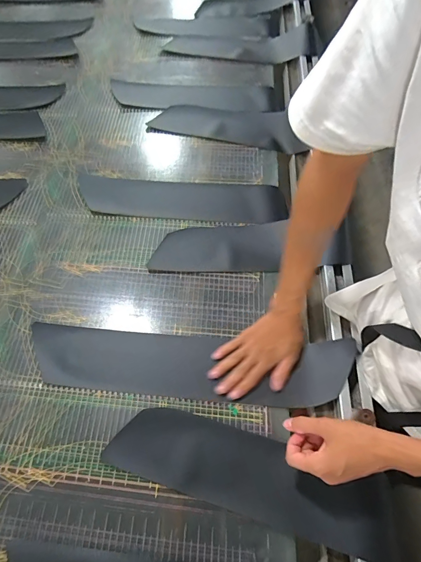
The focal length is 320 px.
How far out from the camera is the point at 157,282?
2.096 ft

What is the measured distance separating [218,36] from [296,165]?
2.090ft

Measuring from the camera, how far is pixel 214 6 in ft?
4.250

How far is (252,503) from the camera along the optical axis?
46.3 centimetres

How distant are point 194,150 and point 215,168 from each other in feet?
0.294

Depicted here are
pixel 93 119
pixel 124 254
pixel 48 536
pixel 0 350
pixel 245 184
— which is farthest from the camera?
pixel 93 119

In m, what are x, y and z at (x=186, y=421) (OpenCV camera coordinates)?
(-0.043, 0.237, 0.513)

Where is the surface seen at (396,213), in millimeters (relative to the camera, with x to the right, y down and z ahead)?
(178, -63, 348)

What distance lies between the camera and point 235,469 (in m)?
0.486

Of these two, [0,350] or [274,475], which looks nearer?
[274,475]

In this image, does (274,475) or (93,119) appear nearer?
(274,475)

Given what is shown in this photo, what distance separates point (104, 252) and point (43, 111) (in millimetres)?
553

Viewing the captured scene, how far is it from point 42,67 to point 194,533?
1326mm

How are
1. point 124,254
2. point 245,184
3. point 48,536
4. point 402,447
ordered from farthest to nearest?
point 245,184
point 124,254
point 48,536
point 402,447

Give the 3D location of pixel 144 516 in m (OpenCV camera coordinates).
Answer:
(-0.100, 0.355, 0.440)

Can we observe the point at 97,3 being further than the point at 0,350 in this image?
Yes

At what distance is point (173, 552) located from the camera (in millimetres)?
420

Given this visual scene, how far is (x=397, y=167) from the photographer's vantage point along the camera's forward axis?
32.7cm

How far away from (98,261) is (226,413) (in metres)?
0.400

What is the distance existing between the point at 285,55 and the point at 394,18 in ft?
3.239

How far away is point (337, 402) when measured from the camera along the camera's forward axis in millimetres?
535

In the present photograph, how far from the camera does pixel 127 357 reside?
1.870 ft

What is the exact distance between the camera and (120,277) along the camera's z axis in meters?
0.642
